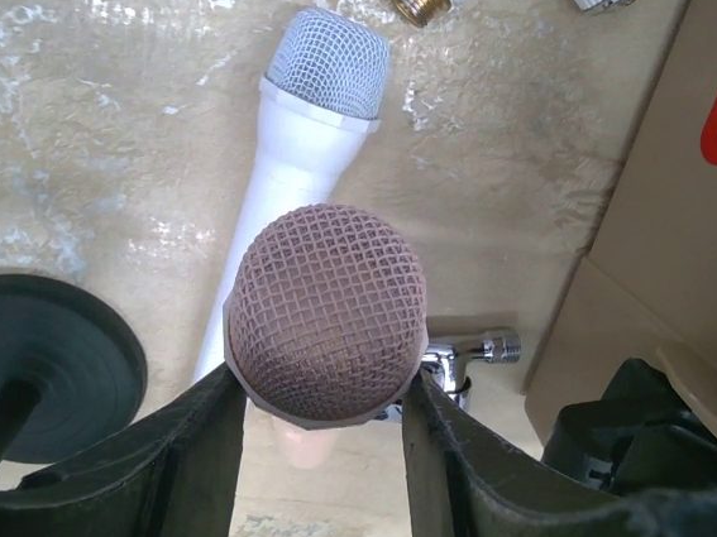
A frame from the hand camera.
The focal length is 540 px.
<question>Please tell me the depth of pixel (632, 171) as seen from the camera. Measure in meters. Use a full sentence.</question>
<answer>The distance from the camera to pixel (632, 171) is 0.258 meters.</answer>
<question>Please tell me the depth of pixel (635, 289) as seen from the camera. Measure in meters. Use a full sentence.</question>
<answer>The distance from the camera to pixel (635, 289) is 0.242 meters.</answer>
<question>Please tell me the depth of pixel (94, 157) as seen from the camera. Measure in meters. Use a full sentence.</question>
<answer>The distance from the camera to pixel (94, 157) is 0.240 meters.</answer>
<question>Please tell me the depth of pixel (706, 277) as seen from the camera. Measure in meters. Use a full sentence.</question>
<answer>The distance from the camera to pixel (706, 277) is 0.203 meters.</answer>
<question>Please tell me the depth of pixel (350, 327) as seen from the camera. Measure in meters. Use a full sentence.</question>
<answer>The distance from the camera to pixel (350, 327) is 0.109 meters.</answer>
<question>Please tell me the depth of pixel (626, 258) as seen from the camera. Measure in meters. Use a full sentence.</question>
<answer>The distance from the camera to pixel (626, 258) is 0.252 meters.</answer>
